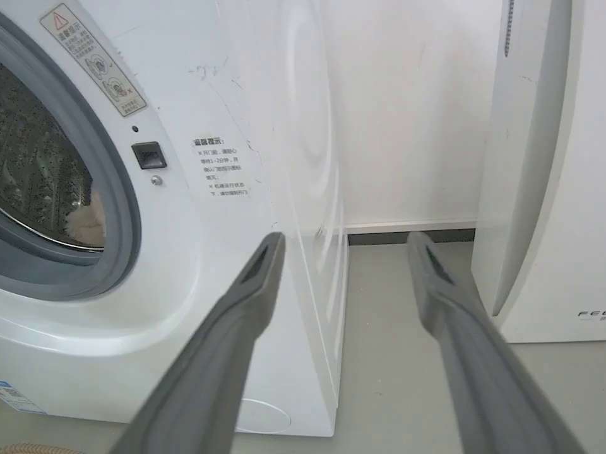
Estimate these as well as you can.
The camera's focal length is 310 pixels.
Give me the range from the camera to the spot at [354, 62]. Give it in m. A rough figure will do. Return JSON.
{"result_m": 0.63}
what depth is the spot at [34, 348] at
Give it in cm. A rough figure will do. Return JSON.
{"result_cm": 45}
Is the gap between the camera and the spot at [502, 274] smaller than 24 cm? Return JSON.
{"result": false}
